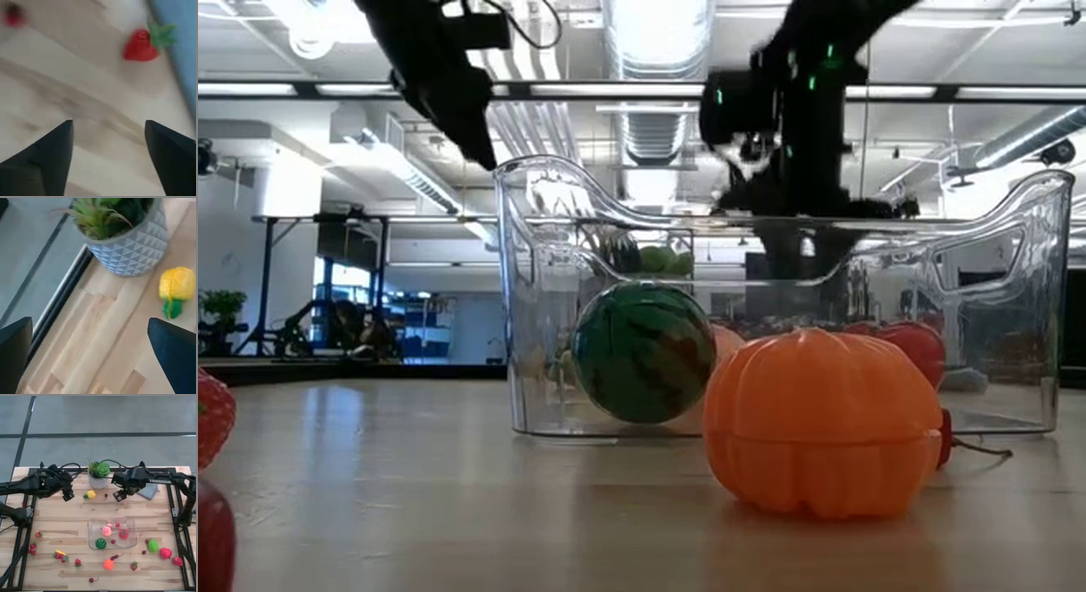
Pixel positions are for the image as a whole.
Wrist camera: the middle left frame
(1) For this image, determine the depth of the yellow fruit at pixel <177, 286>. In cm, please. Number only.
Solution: 26.8
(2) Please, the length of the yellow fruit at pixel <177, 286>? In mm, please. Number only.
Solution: 76
